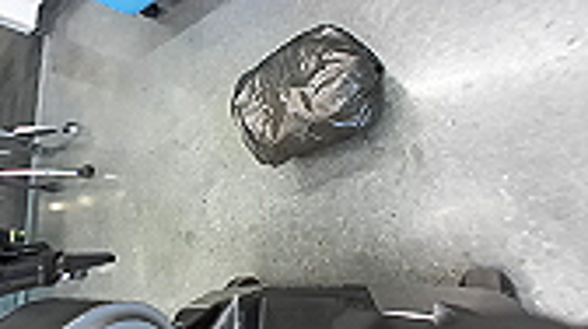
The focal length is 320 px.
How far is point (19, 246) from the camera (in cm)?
47.4
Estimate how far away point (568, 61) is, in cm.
57.3
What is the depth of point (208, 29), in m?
1.203
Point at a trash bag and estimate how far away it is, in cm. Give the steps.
Pixel: (309, 96)
Edges: (242, 128), (376, 60)
Size in the image = √((376 - 242)² + (128 - 60)²) = 150 px
Real size ≈ 31.9 cm
Distance = focal length · real size / size in the image = 320 · 31.9 / 150 = 68.1 cm
